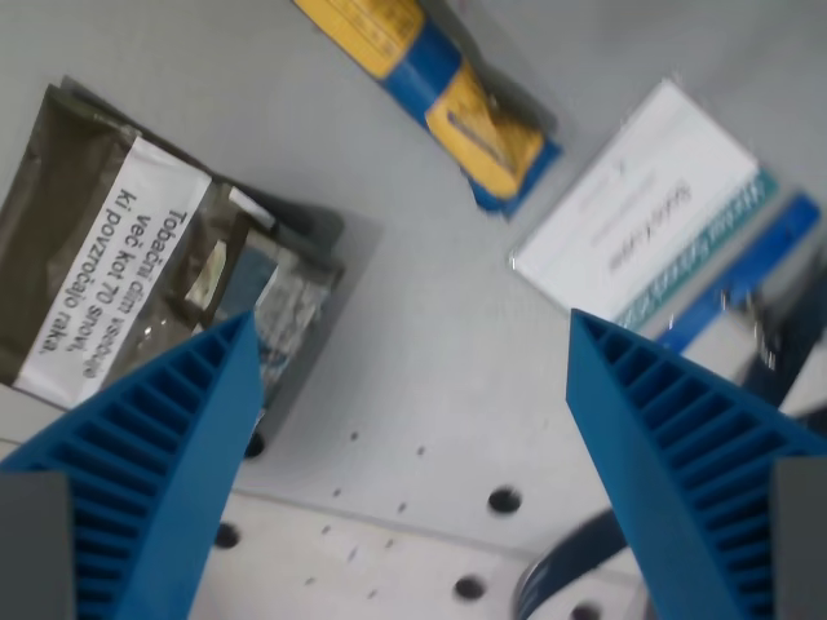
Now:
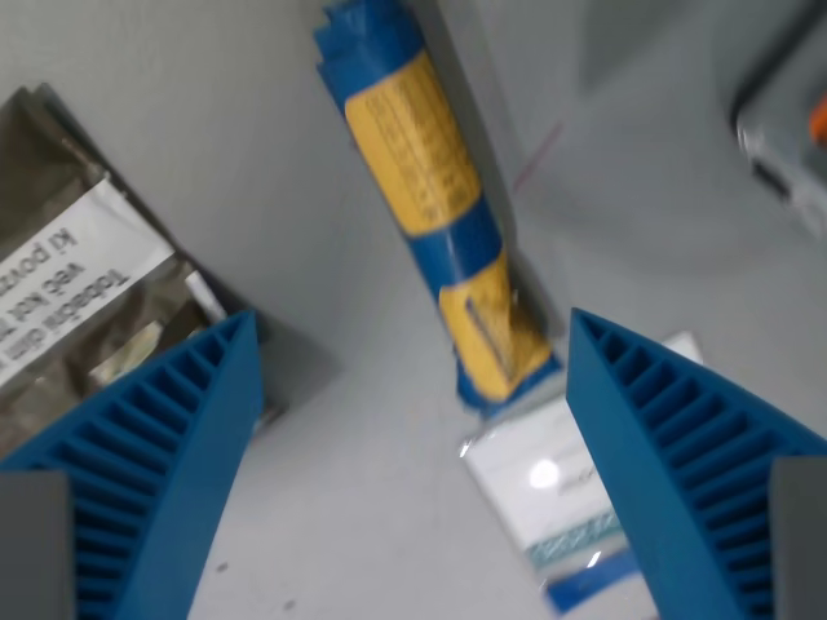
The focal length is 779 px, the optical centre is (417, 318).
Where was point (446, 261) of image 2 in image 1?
[415, 86]
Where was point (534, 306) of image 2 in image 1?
[520, 109]
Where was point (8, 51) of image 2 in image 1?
[28, 62]
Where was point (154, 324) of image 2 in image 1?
[219, 243]
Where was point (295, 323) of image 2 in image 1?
[328, 202]
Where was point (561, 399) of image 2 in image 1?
[579, 185]
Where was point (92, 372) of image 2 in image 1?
[186, 298]
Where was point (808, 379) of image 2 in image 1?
[798, 78]
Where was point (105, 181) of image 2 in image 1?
[138, 138]
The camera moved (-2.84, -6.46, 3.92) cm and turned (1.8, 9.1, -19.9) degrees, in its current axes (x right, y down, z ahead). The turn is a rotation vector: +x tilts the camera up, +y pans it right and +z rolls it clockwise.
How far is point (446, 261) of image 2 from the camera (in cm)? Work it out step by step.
Same point in image 1: (415, 86)
Lens distortion: small
Corrected for the turn = (415, 86) rotated by (-1.8, -9.1, 19.9) degrees = (368, 103)
Parallax in y = 103 − 261 = -158 px
Pixels from centre = 103 − 318 = -215 px
Depth = (focal length × move down − pixels from centre × move ahead) / parallax = (779 × (-6.46) − (-215) × 3.92) / (-158) = (-5032.34 − (-842.8)) / (-158) = -4189.54 / (-158) = 26.5 cm
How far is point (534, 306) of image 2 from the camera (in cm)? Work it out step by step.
Same point in image 1: (520, 109)
Lens distortion: small
Corrected for the turn = (520, 109) rotated by (-1.8, -9.1, 19.9) degrees = (457, 163)
Parallax in y = 163 − 306 = -143 px
Pixels from centre = 163 − 318 = -155 px
Depth = (focal length × move down − pixels from centre × move ahead) / parallax = (779 × (-6.46) − (-155) × 3.92) / (-143) = (-5032.34 − (-607.6)) / (-143) = -4424.74 / (-143) = 30.9 cm
